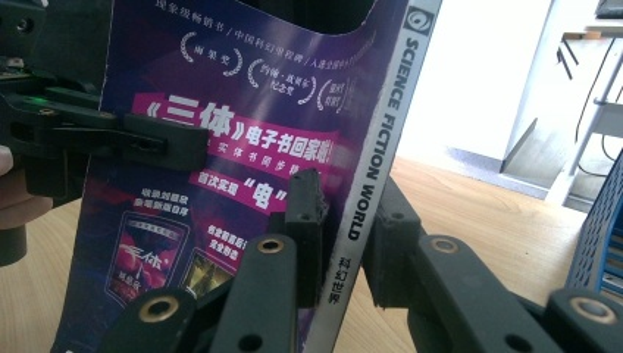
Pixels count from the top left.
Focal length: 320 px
1. Let me check the distance from pixel (x=276, y=97) to pixel (x=526, y=271). [centimeters] Just the number.
29.4
2. What's the z-distance of pixel (x=526, y=271) from the camera, in centimeters? Just the number.
30.2
3. What's the depth of pixel (x=206, y=100) in this frame, in centimeters? Just the number.
16.3
4. What depth does the camera see pixel (x=250, y=109) at, in centimeters? Just the number.
16.3
5. How far is pixel (x=234, y=41) from where the picture was taken, in centimeters? Just the number.
15.9
6. Is pixel (x=276, y=97) or is pixel (x=50, y=228) the farther one from the camera?
pixel (x=50, y=228)
7. What's the depth to pixel (x=153, y=187), in centimeters? Just the number.
16.5
8. Please estimate how far pixel (x=50, y=228) lies from pixel (x=234, y=41). [centimeters] Just the number.
37.8
